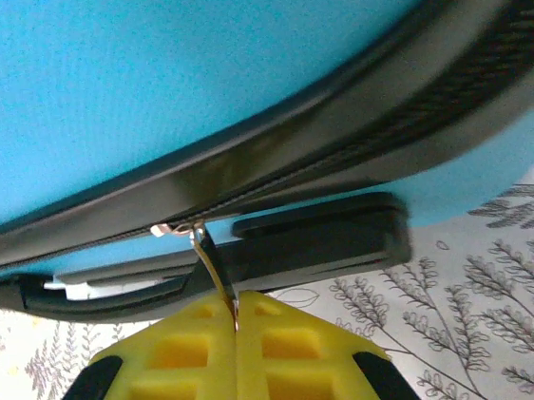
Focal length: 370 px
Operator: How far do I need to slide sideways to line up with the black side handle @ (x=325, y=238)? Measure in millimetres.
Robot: 21 millimetres to the right
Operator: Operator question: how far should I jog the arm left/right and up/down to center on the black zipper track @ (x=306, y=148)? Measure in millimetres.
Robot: 11 millimetres to the right; 50 millimetres up
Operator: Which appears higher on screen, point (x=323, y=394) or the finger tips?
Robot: the finger tips
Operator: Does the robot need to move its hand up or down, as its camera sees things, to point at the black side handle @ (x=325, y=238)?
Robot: up
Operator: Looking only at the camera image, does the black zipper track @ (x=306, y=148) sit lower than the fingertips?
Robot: no
